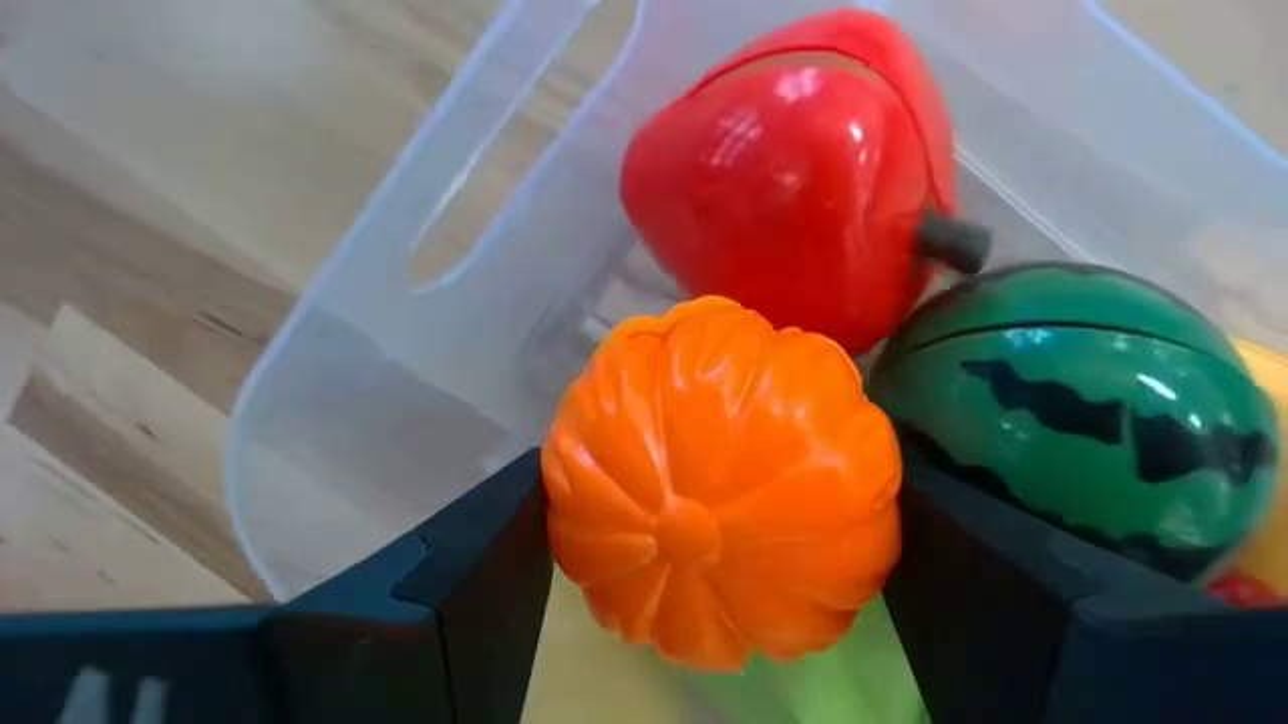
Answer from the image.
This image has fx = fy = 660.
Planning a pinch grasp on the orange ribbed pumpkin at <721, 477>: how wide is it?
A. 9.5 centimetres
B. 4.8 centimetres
B.
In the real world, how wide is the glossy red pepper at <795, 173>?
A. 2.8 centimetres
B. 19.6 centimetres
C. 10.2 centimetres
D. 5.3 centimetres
D.
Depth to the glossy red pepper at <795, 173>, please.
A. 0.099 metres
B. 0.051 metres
A.
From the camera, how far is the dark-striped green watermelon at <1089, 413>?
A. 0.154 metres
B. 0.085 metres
B.
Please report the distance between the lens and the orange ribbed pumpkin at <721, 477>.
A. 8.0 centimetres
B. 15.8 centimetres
A.
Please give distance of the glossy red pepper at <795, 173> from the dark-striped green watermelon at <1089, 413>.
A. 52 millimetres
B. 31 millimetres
A.
